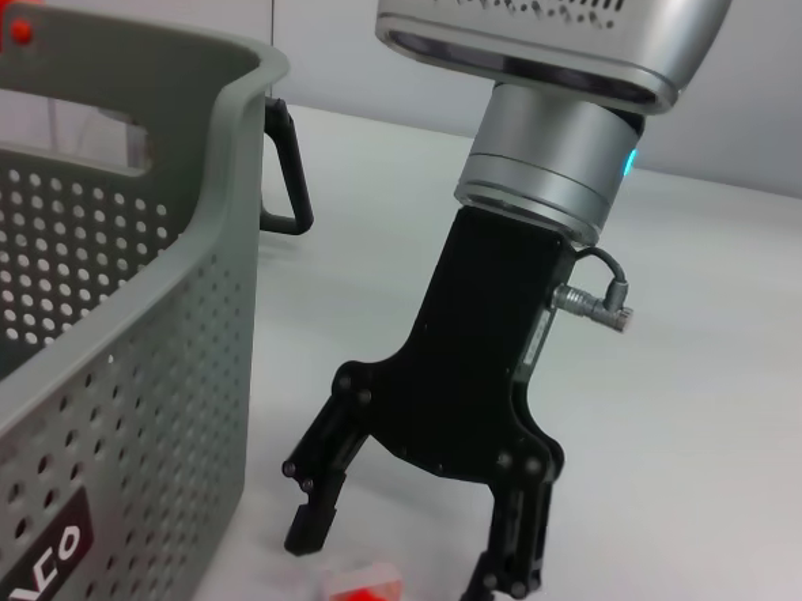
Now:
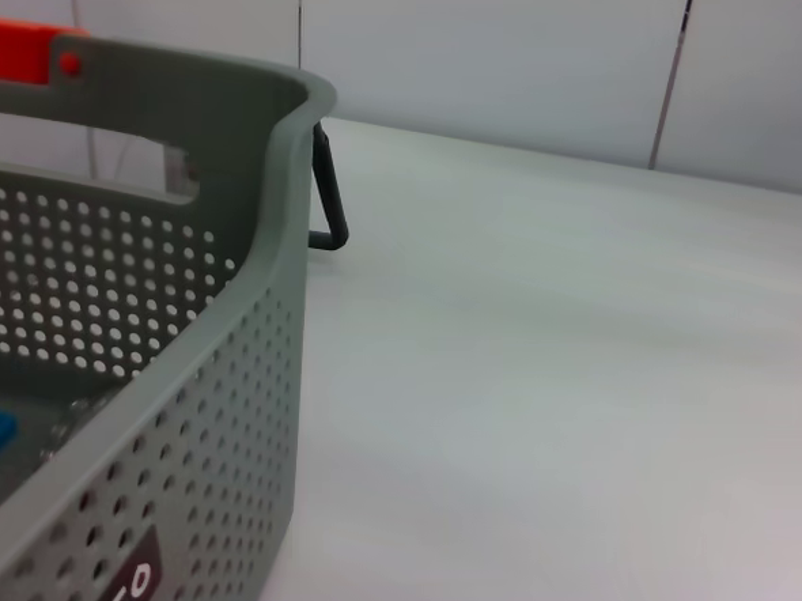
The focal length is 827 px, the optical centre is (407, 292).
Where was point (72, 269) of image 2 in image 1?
[23, 243]
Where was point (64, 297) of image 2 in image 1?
[15, 270]
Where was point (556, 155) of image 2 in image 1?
hidden
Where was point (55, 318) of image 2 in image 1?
[5, 293]
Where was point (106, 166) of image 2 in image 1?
[67, 141]
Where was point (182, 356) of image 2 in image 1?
[113, 316]
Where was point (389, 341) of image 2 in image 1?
[350, 326]
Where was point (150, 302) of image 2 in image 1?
[101, 277]
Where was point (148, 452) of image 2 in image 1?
[77, 412]
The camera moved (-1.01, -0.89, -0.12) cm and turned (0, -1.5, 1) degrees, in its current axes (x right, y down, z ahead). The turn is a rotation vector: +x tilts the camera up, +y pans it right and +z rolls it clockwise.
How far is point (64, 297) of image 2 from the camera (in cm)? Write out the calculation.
Same point in image 1: (15, 270)
Lens distortion: small
With the camera's turn undone = (15, 270) rotated by (0, 1.5, -1) degrees = (41, 277)
Parallax in x = 41 - 64 = -23 px
Pixels from centre = 41 - 407 = -366 px
Depth = (focal length * move right - pixels from centre * move ahead) / parallax = (827 * (-1.01) - (-366) * (-0.12)) / (-23) = (-835.27 - 43.92) / (-23) = -879.19 / (-23) = 38.2 cm
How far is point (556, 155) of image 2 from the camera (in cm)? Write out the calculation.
Same point in image 1: hidden, so can't triangulate
Depth: about 85.3 cm
